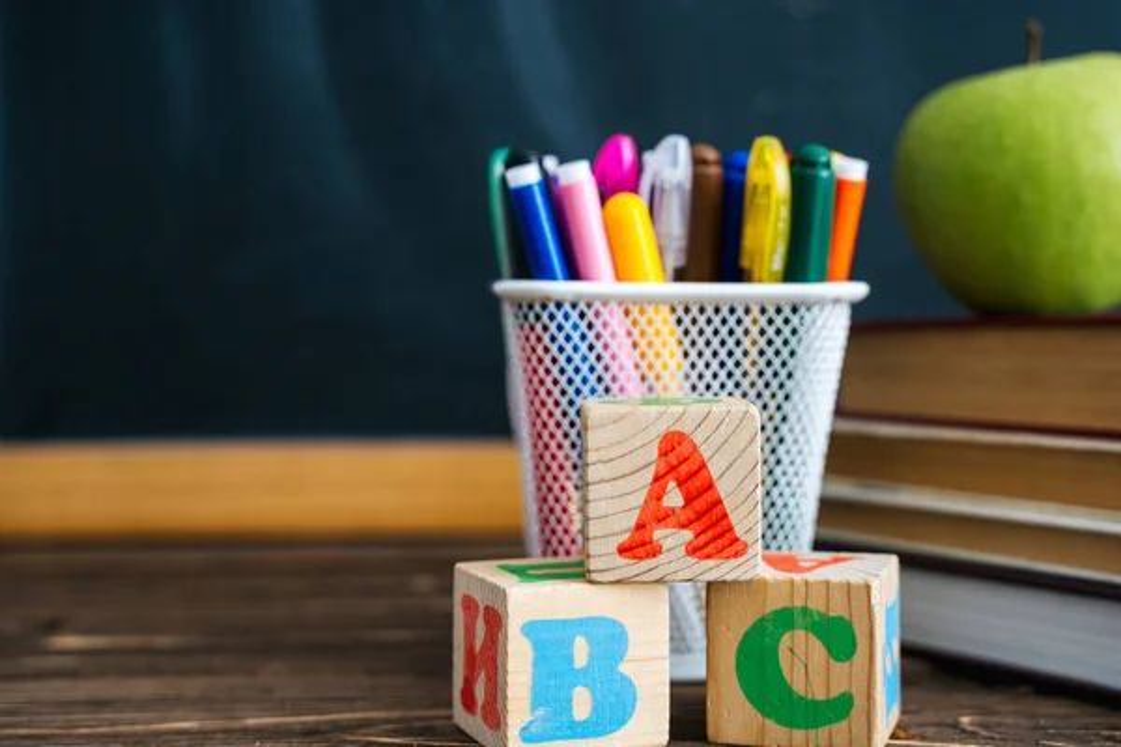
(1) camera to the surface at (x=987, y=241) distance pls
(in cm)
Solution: 51.0 cm
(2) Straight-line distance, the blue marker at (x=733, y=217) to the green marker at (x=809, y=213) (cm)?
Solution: 2.0 cm
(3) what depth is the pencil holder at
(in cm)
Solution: 47.3 cm
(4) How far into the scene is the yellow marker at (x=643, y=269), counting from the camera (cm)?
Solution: 47.0 cm
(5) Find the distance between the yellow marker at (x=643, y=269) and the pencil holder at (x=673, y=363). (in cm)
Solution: 2.5 cm
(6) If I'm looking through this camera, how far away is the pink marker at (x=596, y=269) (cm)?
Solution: 46.9 cm
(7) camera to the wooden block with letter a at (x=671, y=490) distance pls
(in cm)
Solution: 41.7 cm
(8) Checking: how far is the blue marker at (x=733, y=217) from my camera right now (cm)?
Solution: 47.5 cm
